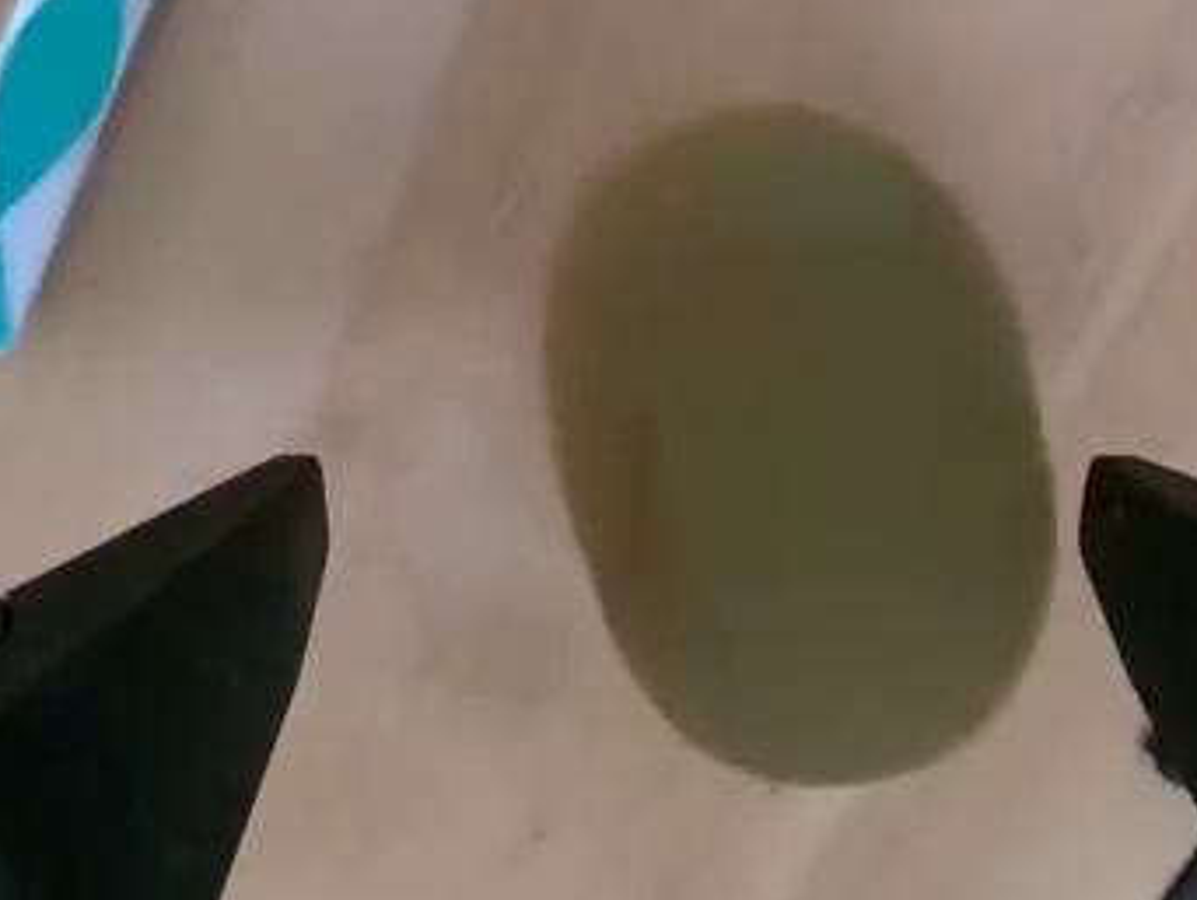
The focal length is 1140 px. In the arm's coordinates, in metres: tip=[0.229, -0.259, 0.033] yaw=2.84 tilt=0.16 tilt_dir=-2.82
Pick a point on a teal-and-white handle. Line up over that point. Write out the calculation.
Teal-and-white handle: at (82, 12)
Where the gripper would land: (654, 395)
Error right in the picture ~ -0.063 m
Error up in the picture ~ 0.047 m
Picture right, in the arm's axes = (cos(yaw), sin(yaw)) = (cos(2.84), sin(2.84)) = (-0.955, 0.297)
Picture up, in the arm's axes = (-sin(yaw), cos(yaw)) = (-0.297, -0.955)
Move = error right * picture right + error up * picture up = -0.063 * (-0.955, 0.297) + 0.047 * (-0.297, -0.955) = (0.046, -0.064) m
Target = tip + move = (0.229, -0.259) + (0.046, -0.064) = (0.275, -0.323) m
Length of the move = sqrt(0.046**2 + (-0.064)**2) = 0.079 m
Lined up before the move (within 0.02 m)? 0.079 >= 0.02, so no
